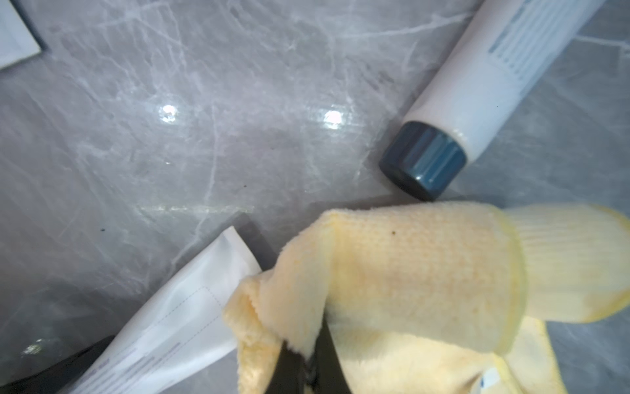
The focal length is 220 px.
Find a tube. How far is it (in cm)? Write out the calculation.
Location: (517, 34)
Edges: (451, 52), (516, 105)
Apparent size = √((516 - 451)² + (105 - 52)²) = 84 px
Real size ≈ 3.0 cm
Depth = focal length × real size / apparent size = 220 × 3.0 / 84 = 7.9 cm
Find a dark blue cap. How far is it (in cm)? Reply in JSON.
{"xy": [423, 160], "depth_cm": 8.3}
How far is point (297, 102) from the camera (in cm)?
10.3
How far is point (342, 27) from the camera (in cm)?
9.8
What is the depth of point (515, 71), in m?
0.078
